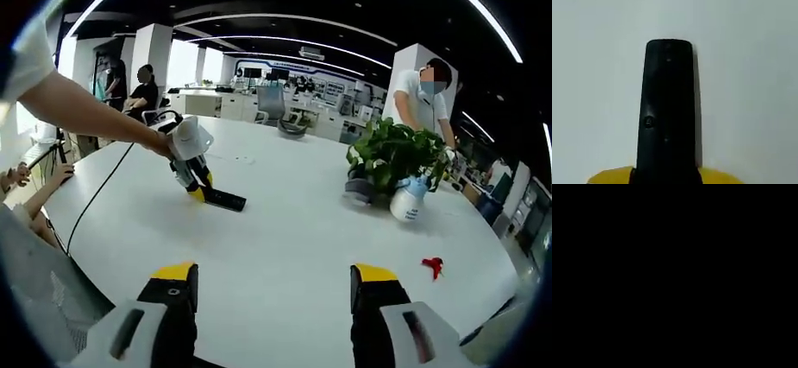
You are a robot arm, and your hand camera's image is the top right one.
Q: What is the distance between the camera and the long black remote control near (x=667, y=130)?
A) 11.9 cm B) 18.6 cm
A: A
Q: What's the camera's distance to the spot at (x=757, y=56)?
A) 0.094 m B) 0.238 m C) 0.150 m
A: C
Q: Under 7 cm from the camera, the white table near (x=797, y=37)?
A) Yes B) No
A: B
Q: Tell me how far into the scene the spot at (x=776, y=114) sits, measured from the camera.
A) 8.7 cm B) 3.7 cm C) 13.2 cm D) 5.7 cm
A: C
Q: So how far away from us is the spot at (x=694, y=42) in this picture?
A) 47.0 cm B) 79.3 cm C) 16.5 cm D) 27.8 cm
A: C
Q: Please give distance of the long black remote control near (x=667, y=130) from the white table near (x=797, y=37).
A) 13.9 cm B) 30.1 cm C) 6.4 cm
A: A
